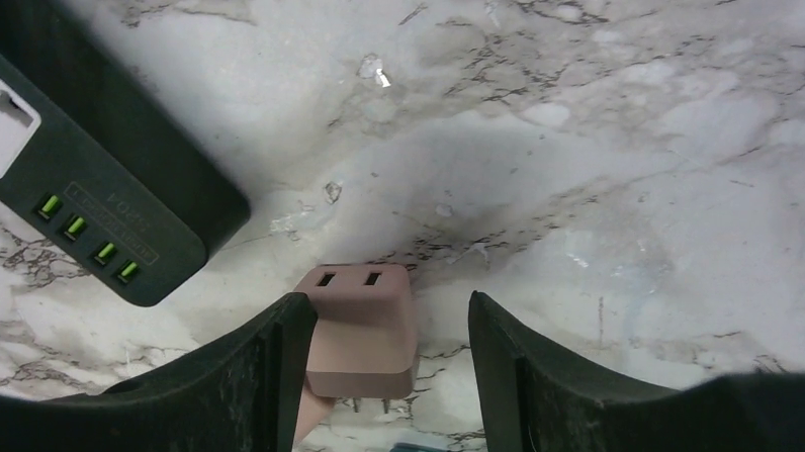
Input: How far do the fingertips need to slide left or right to match up with the white power strip near <6, 120>?
(a) 11.1 cm to the right
(b) 11.1 cm to the left
Output: b
Input: The white power strip near <6, 120>: still ahead of the fingertips after they advance 5.4 cm in the direction they face?
(a) Yes
(b) No
Output: b
